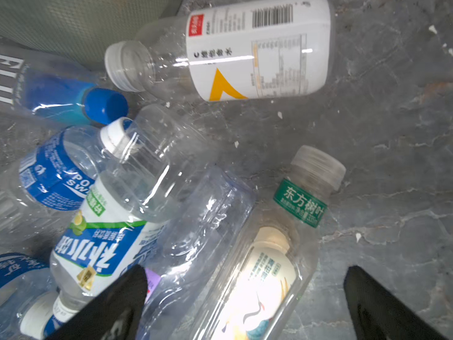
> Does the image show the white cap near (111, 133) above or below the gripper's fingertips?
Above.
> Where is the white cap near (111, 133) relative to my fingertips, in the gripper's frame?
4.7 in left, 1.0 in up, 4.0 in forward.
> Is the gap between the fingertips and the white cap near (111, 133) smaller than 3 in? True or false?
False.
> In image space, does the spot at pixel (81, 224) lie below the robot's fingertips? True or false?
False.
